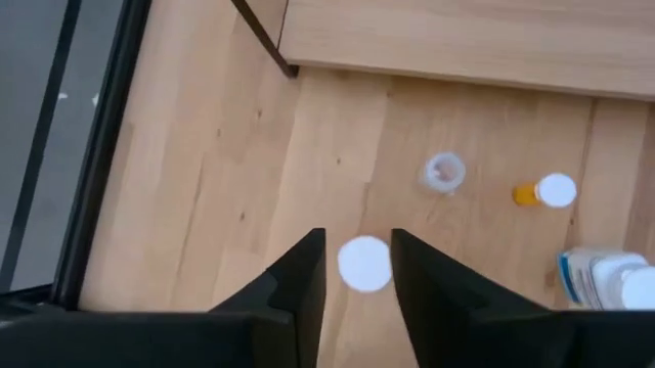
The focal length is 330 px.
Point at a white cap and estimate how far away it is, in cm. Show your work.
Location: (556, 187)
Endpoints: (536, 190), (576, 190)
Span in pixels = 576 - 536 = 40 px
Physical span: about 2.9 cm
Distance = focal length * physical span / span in pixels = 330 * 2.9 / 40 = 23.9 cm
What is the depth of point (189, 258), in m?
0.366
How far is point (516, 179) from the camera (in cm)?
31.7
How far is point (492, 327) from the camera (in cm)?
5.2
